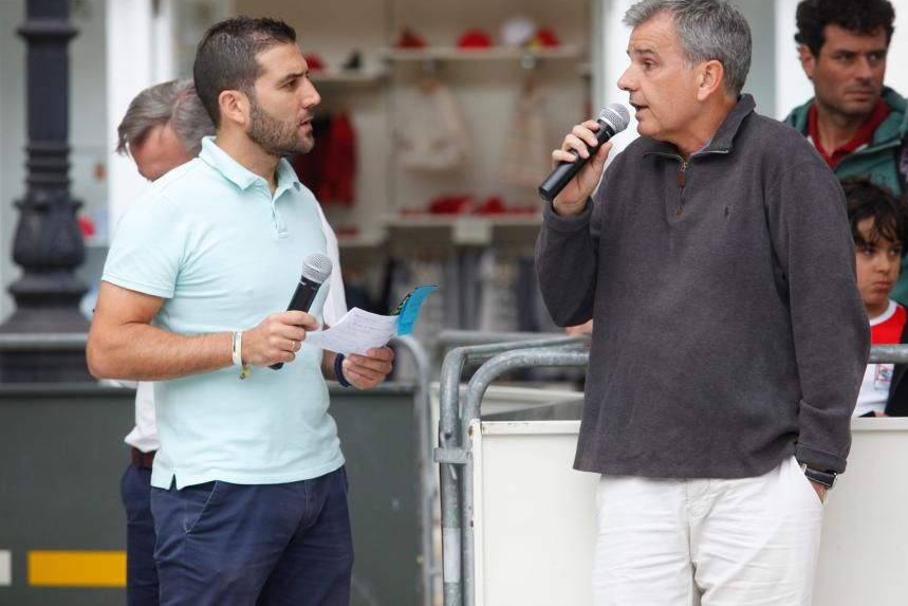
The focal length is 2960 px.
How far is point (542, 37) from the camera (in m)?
21.674
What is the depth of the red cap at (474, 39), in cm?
2174.8
